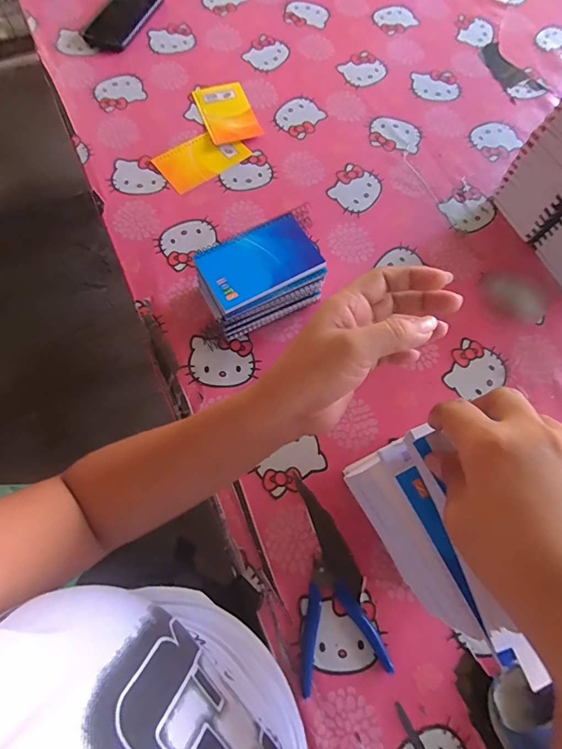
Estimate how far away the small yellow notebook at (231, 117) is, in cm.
64.5
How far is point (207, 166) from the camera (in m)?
0.612
